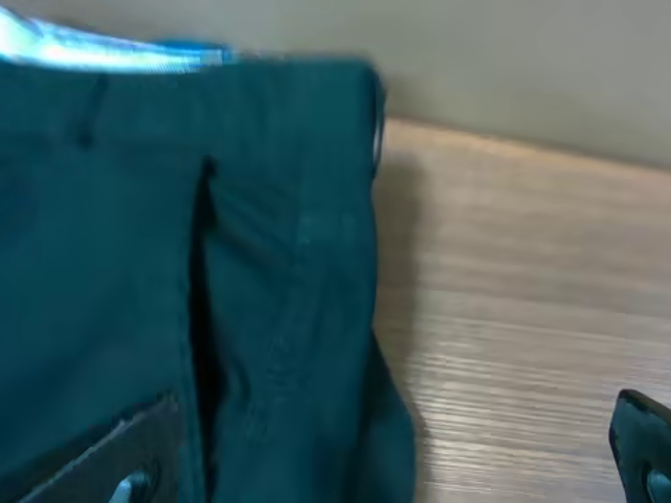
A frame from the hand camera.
How far does the shorts at (136,252) sit to either side of the jaws?
(A) 94 mm right
(B) 94 mm left
Answer: B
In the direction the gripper is pointing, how far off is the shorts at (136,252)?
(A) 74 mm
(B) 129 mm
(C) 42 mm
(D) 228 mm
Answer: A
